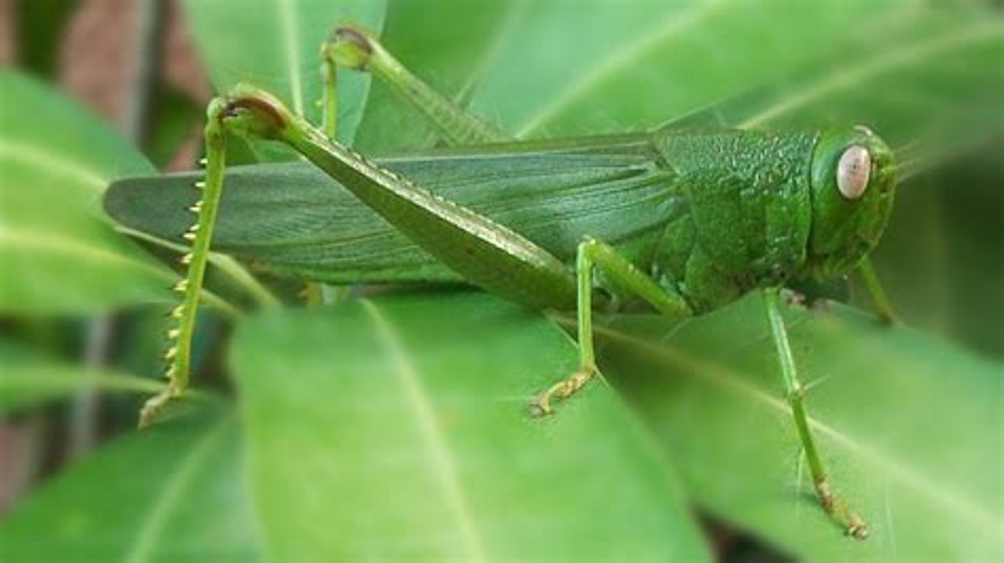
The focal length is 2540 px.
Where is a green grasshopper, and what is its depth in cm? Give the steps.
Location: (526, 219)
Edge pixels: (113, 187), (875, 238)
Apparent size = sqrt((875 - 113)^2 + (238 - 187)^2) = 764 px
True size ≈ 7.0 cm
Depth = focal length * true size / apparent size = 2540 * 7.0 / 764 = 23.3 cm
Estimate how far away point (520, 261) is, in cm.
23.0
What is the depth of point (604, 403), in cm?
20.2
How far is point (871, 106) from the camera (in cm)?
24.8
